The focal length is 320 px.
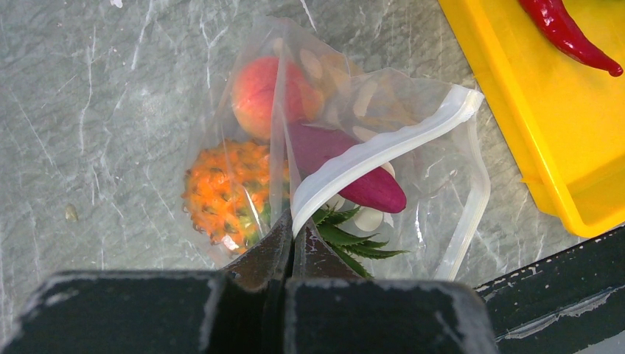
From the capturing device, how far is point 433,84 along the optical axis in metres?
0.34

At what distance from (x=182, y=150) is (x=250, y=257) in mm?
282

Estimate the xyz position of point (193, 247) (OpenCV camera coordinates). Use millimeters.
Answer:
(-129, 75, 346)

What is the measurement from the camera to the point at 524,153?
322 millimetres

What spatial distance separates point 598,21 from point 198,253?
1.657 feet

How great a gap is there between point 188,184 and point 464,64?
1.018ft

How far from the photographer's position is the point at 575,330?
36.5 centimetres

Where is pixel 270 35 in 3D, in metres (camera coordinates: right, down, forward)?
(-0.044, -0.151, 0.334)

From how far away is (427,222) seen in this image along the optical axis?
1.163 feet

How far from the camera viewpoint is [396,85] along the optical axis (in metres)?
0.34

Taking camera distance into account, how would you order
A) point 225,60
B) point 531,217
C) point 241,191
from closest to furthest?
point 241,191
point 225,60
point 531,217

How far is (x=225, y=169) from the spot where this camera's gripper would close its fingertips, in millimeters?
128

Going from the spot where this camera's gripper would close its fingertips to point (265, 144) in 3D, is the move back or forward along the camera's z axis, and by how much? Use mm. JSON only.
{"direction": "forward", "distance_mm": 123}

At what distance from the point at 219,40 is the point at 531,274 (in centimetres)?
43.5

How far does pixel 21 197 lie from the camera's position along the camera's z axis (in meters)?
0.34

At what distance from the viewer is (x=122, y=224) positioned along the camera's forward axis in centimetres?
34.1

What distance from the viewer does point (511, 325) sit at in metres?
0.36

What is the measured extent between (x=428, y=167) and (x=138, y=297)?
0.35 meters

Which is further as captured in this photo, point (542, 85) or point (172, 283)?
point (542, 85)

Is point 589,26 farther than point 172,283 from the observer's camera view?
Yes

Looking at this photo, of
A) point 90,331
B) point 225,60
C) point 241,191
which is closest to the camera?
point 90,331

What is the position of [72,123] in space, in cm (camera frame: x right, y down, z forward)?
(-25.3, -5.9, 33.2)

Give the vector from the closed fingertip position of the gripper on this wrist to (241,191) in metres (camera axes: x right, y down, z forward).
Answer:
(-0.049, -0.008, 0.099)

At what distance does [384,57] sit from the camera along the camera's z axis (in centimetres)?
34.1

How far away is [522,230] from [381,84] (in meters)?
0.23

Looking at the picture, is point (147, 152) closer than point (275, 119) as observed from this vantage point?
No

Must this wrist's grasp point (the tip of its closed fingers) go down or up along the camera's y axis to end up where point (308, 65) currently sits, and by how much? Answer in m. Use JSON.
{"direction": "up", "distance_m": 0.134}
